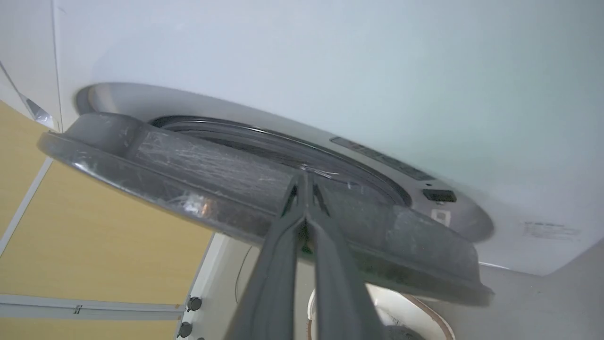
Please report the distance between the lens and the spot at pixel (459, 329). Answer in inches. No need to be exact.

19 in

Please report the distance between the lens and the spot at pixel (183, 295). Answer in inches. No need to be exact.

43 in

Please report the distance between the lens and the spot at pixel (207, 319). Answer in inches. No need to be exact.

42 in

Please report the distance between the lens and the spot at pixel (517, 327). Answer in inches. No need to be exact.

17 in

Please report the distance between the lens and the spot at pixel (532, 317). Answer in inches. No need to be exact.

17 in

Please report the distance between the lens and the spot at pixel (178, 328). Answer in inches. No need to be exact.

43 in

